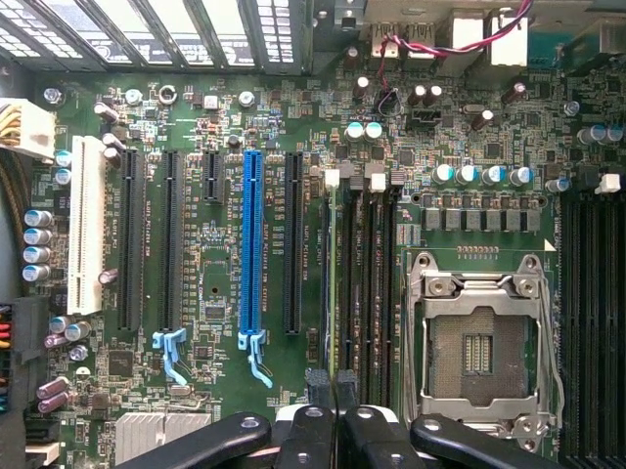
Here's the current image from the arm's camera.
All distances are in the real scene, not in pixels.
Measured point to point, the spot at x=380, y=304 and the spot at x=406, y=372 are 1.5 in apart.
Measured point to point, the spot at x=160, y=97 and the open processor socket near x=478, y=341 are 8.2 in apart.
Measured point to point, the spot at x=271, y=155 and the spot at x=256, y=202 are 1.1 in apart.
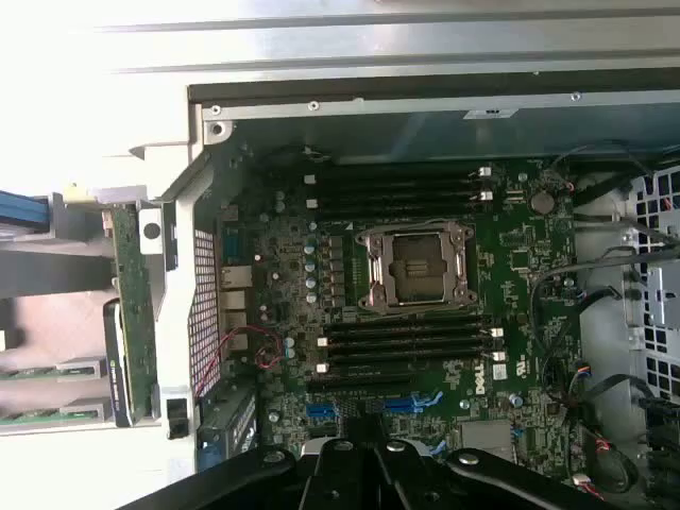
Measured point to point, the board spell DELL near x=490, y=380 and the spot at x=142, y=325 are 11.5 in apart.
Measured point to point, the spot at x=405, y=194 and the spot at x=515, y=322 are 5.8 in apart.
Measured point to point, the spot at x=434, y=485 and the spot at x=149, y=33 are 17.2 in apart.
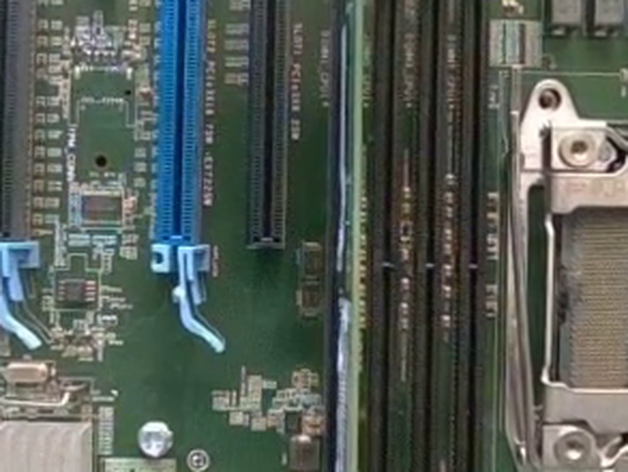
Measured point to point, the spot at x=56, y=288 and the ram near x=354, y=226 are 2.9 in apart.
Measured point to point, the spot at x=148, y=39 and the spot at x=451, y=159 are 3.1 in apart.
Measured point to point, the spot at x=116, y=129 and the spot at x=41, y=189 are 0.9 in apart.
